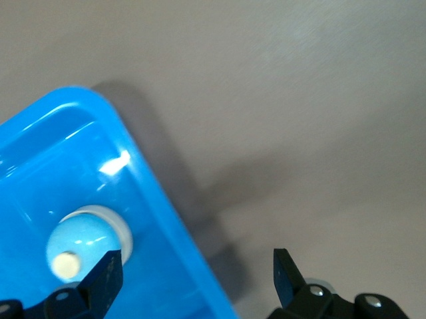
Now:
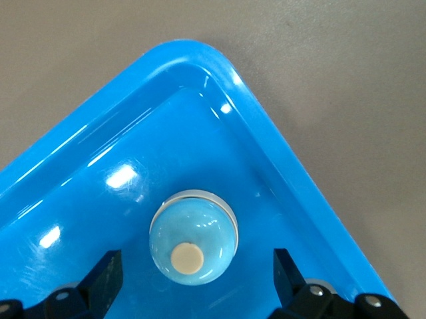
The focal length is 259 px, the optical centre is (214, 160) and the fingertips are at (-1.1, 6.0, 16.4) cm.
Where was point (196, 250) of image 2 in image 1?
[74, 258]
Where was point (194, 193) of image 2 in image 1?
[88, 208]
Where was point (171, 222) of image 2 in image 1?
[60, 235]
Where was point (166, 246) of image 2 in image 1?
[53, 254]
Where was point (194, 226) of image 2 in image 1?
[76, 239]
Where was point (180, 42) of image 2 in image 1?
[72, 90]
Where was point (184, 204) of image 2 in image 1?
[74, 220]
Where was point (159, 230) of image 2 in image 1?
[52, 240]
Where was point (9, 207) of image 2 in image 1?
out of view
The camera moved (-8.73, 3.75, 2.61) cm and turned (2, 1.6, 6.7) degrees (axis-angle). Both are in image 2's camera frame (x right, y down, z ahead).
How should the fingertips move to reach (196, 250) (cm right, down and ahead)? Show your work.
Match in image 1: (74, 258)
Lens distortion: small
Without the rotation = (74, 258) rotated by (-2, -1.6, -6.7) degrees = (76, 287)
Parallax in x = 76 - 196 = -120 px
Pixels from centre = 76 - 214 = -138 px
Depth = (focal length · move right - pixels from centre · move ahead) / parallax = (259 · (-8.73) - (-138) · 2.61) / (-120) = (-2261.07 - (-360.18)) / (-120) = -1900.89 / (-120) = 15.8 cm
Right of the camera = (x - centre x) · depth / focal length = (196 - 214) · 15.8 / 259 = -1.1 cm
Down from the camera = (y - centre y) · depth / focal length = (250 - 160) · 15.8 / 259 = 5.5 cm
From the fingertips = (right, down, depth) - fingertips = (-1.1, 5.5, 15.8) - (-1.1, 6.0, 16.4) = (0.0, -0.5, -0.6) cm
Between the fingers? yes
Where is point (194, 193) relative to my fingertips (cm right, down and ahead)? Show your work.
Match in image 1: (88, 208)
Lens distortion: small
Without the rotation = (88, 208) rotated by (-2, -1.6, -6.7) degrees = (85, 233)
Parallax in x = 85 - 194 = -109 px
Pixels from centre = 85 - 214 = -129 px
Depth = (focal length · move right - pixels from centre · move ahead) / parallax = (259 · (-8.73) - (-129) · 2.61) / (-109) = (-2261.07 - (-336.69)) / (-109) = -1924.38 / (-109) = 17.7 cm
Right of the camera = (x - centre x) · depth / focal length = (194 - 214) · 17.7 / 259 = -1.4 cm
Down from the camera = (y - centre y) · depth / focal length = (193 - 160) · 17.7 / 259 = 2.3 cm
From the fingertips = (right, down, depth) - fingertips = (-1.4, 2.3, 17.7) - (-1.1, 6.0, 16.4) = (-0.3, -3.7, 1.3) cm
Between the fingers? no
